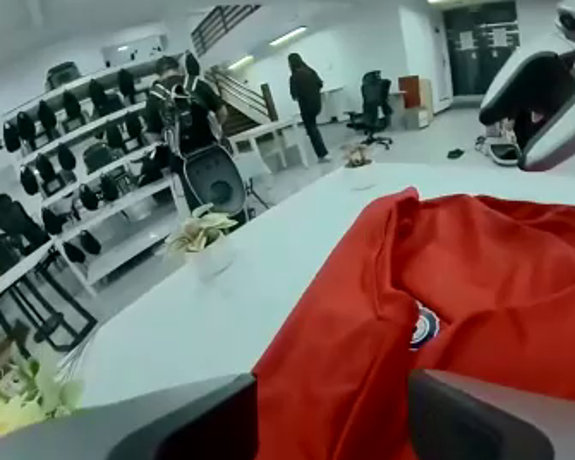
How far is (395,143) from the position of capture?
3788 millimetres

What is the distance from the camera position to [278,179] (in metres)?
3.74

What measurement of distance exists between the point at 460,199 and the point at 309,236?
20.4cm

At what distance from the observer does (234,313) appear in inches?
10.72

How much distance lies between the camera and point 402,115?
4.51 meters

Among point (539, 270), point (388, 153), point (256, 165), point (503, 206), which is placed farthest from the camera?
point (388, 153)

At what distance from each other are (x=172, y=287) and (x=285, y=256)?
0.553 feet

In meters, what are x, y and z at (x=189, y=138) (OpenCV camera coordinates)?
(-0.614, -0.566, 1.572)

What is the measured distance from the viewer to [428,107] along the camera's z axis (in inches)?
180.99

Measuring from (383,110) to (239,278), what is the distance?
3.82 metres

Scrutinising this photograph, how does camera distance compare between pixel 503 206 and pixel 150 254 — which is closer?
pixel 503 206

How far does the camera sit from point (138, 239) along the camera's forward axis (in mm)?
2799

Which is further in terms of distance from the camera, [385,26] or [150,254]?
[385,26]

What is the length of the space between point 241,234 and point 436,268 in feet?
1.05

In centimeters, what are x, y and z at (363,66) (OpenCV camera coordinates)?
(147.3, -352.4, 487.2)

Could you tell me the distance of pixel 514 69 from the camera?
156 millimetres

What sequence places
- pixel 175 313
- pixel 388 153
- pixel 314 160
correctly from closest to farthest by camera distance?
pixel 175 313 → pixel 388 153 → pixel 314 160

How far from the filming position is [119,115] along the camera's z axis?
2.24 m

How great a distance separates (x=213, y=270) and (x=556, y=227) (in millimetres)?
403

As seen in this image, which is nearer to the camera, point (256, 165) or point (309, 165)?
point (256, 165)

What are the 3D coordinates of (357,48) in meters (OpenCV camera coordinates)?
(1.332, -3.861, 4.750)

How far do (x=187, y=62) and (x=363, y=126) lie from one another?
2385 millimetres

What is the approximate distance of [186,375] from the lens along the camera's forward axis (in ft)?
0.71
